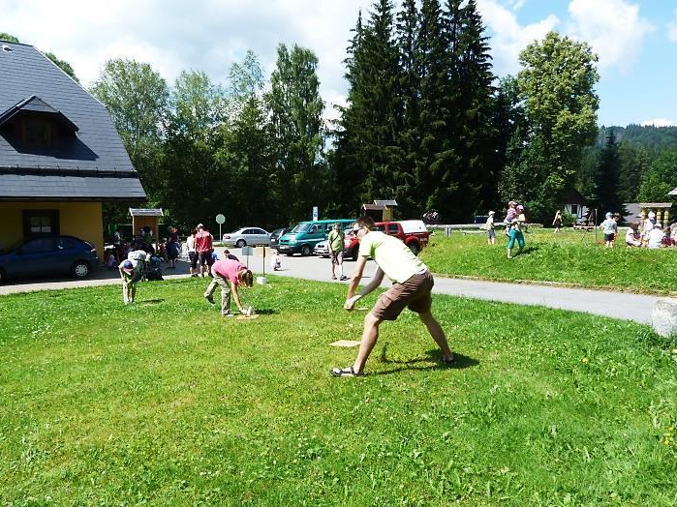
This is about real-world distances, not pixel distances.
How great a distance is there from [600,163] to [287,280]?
62399 mm

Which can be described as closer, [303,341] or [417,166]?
[303,341]

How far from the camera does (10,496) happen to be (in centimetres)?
420

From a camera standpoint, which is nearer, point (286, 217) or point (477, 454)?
point (477, 454)

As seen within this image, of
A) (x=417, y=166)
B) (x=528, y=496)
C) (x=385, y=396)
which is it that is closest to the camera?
(x=528, y=496)

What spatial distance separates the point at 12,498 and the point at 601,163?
244 ft

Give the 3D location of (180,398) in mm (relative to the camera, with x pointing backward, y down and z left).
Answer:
(-6201, 1627, 1776)

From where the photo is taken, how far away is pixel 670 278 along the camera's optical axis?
14877 mm

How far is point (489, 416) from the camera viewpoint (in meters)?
5.42

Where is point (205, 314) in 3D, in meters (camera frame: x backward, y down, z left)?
(-11.41, 1.27, 2.74)

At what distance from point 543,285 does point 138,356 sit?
12.2 m

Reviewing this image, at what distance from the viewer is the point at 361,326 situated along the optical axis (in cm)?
983

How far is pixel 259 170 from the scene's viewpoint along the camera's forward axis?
2092 inches

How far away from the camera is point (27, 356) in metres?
8.45

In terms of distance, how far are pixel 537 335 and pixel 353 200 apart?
4183cm

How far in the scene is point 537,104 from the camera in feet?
172

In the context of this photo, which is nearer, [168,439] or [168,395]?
[168,439]

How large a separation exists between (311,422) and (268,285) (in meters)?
11.2

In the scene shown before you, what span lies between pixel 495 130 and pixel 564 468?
159 feet

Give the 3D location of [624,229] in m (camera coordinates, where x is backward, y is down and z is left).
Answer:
(-39.32, -1.68, -20.23)

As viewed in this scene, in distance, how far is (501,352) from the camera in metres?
7.84

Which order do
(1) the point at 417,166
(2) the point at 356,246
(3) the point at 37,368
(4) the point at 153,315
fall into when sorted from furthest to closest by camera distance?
(1) the point at 417,166
(2) the point at 356,246
(4) the point at 153,315
(3) the point at 37,368

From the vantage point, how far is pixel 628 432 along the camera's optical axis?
5021 millimetres
